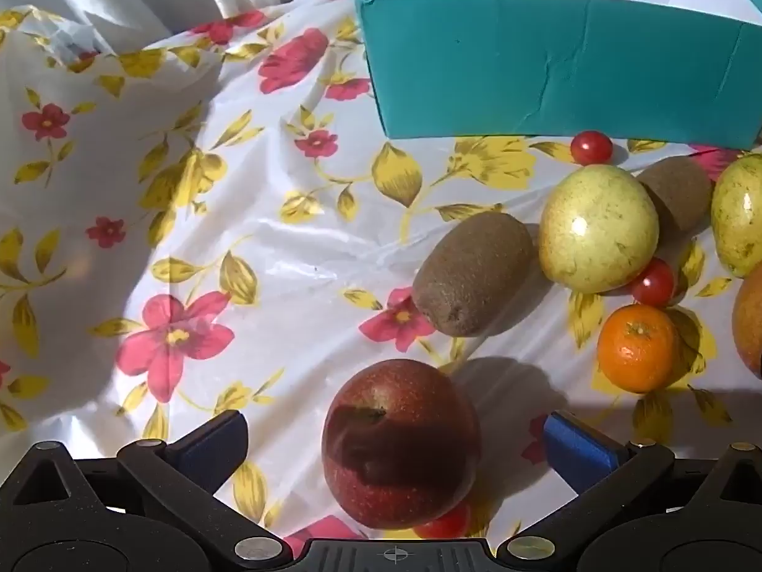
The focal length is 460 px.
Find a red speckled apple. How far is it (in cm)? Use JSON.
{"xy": [401, 445], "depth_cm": 15.4}
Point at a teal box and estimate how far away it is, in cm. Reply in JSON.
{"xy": [501, 20], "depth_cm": 21.1}
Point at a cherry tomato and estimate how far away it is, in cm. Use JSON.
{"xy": [590, 146], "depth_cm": 25.5}
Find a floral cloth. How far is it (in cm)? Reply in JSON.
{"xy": [150, 241], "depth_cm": 29.7}
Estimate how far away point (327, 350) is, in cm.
23.6
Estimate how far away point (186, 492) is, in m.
0.075
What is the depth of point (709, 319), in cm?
21.3
